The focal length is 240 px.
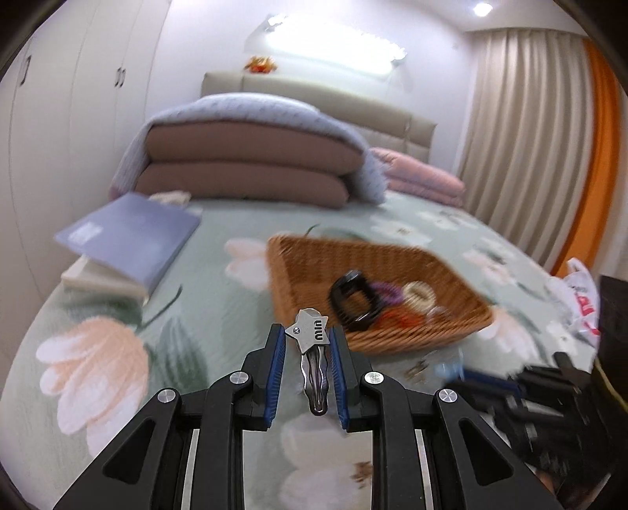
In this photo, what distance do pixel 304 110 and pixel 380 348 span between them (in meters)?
0.638

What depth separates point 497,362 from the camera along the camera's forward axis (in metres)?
0.260

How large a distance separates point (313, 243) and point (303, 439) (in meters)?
0.244

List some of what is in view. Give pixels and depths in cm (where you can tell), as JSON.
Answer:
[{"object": "silver hair clip", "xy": [311, 359]}, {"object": "wicker basket", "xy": [314, 258], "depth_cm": 33.8}, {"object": "bedspread", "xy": [205, 299], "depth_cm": 28.3}]

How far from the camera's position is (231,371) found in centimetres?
20.7

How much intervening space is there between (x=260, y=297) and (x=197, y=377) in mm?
139

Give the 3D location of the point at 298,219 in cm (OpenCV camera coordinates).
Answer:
(-2.5, -11.6, 56.9)

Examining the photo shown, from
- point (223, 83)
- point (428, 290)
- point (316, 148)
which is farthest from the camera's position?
point (223, 83)

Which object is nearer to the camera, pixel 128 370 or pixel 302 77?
pixel 128 370

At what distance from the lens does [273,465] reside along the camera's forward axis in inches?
5.44

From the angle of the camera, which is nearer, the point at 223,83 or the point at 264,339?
the point at 264,339

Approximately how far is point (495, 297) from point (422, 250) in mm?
246

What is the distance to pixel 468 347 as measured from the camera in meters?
0.283

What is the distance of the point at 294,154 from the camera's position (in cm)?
60.9

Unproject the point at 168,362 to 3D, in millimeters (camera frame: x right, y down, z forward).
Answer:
(-136, 91, 194)

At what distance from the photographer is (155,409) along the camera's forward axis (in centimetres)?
5.2

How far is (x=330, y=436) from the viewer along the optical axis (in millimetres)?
168

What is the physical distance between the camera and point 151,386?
16.7 centimetres
